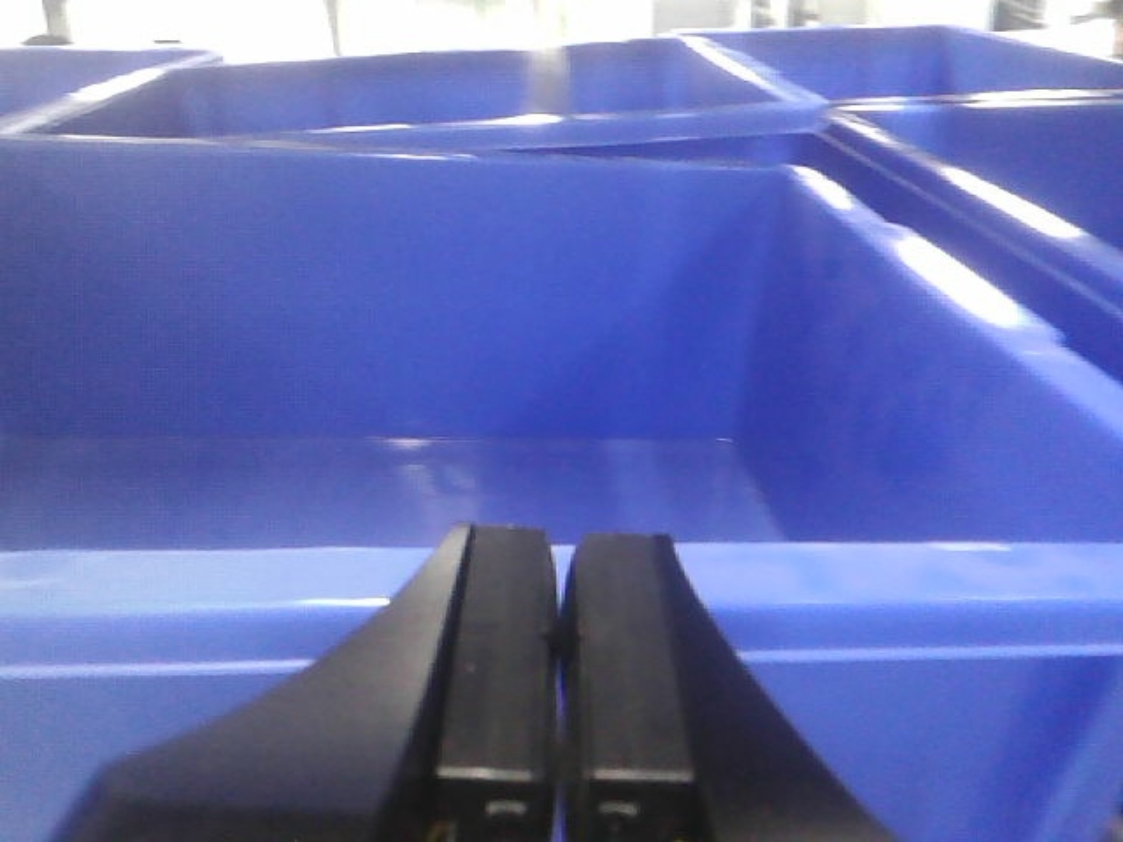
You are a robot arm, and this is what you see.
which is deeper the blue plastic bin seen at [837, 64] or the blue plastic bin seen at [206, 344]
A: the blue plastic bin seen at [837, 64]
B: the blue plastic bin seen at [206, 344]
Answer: A
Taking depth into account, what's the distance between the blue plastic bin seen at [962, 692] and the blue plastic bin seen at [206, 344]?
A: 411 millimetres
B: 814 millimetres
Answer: A
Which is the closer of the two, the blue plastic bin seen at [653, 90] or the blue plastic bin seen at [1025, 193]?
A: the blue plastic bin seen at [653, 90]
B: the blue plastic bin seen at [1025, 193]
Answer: B
